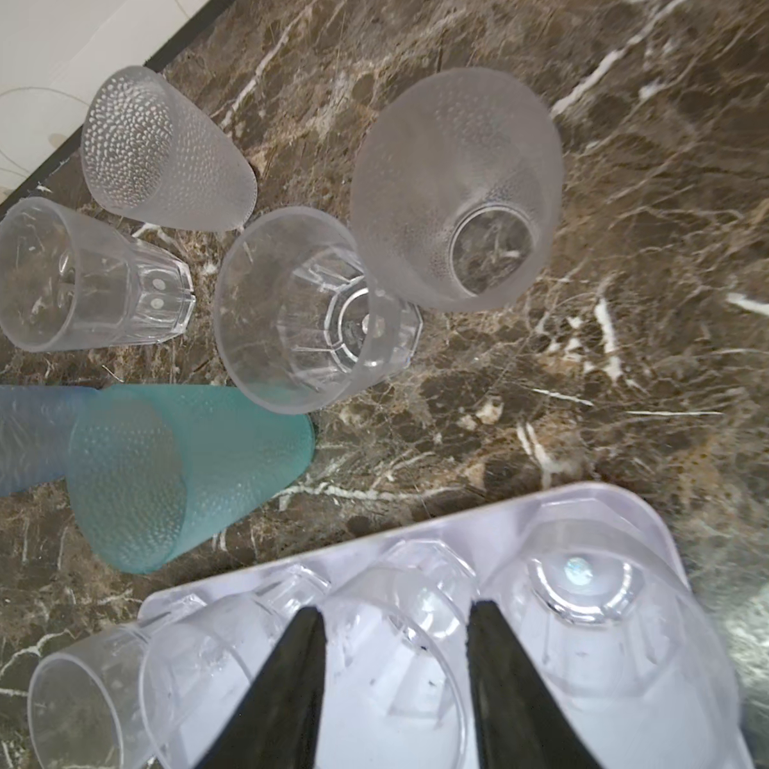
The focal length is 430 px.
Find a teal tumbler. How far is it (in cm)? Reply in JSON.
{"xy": [182, 455], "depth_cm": 18.1}
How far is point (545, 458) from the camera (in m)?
0.236
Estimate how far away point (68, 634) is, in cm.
39.5
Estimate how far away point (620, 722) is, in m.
0.223
